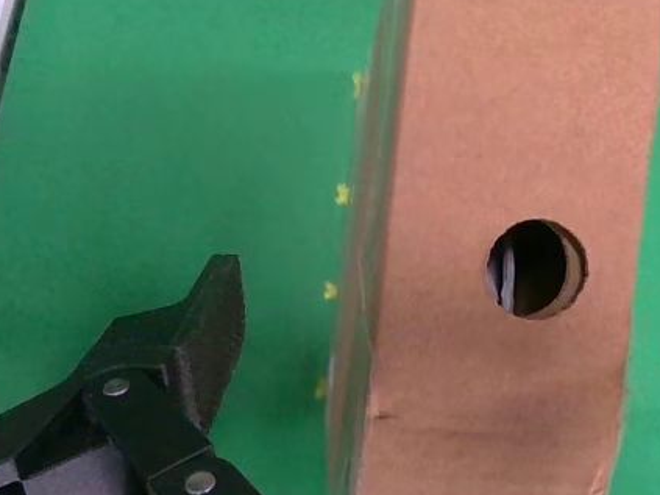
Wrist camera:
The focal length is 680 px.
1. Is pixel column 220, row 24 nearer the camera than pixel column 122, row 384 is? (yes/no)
No
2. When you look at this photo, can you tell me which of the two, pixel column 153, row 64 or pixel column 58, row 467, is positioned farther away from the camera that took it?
It would be pixel column 153, row 64.
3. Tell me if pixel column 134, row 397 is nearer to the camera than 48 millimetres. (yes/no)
No
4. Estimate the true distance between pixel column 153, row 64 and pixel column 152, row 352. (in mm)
Roughly 198 millimetres in a straight line.
